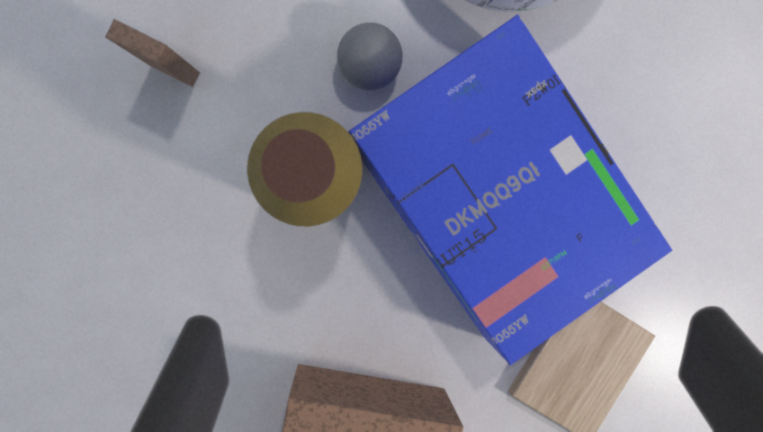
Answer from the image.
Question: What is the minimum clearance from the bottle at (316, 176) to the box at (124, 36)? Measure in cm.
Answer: 6.6 centimetres.

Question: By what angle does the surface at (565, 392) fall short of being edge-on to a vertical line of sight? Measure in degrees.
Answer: 90 degrees.

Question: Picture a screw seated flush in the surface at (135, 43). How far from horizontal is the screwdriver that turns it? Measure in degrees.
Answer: 90 degrees.

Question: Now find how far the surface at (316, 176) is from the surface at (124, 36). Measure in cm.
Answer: 13.9 centimetres.

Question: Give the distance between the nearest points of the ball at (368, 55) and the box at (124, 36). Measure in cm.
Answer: 8.6 centimetres.

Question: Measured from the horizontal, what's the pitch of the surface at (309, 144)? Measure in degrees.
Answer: 0 degrees.

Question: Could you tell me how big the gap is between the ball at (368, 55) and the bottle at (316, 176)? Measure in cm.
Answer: 3.1 centimetres.

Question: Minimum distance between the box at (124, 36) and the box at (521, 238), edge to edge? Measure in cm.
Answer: 10.1 centimetres.

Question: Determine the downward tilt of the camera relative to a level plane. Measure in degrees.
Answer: 86 degrees.

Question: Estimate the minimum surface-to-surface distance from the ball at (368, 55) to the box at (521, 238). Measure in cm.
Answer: 1.3 centimetres.

